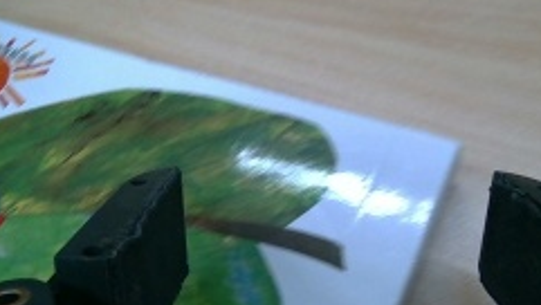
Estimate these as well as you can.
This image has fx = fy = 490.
camera-to-pixel [63, 99] distance ... 15.1 centimeters
the cover at [97, 173] range from camera ... 13.3 centimeters
pixel [274, 241] depth value ... 11.0 centimeters
pixel [95, 279] depth from viewpoint ... 6.5 centimeters
additional distance pixel [223, 12] beyond pixel [257, 294] ... 7.3 centimeters
pixel [3, 214] depth ... 13.3 centimeters
depth to pixel [367, 111] ... 14.2 centimeters
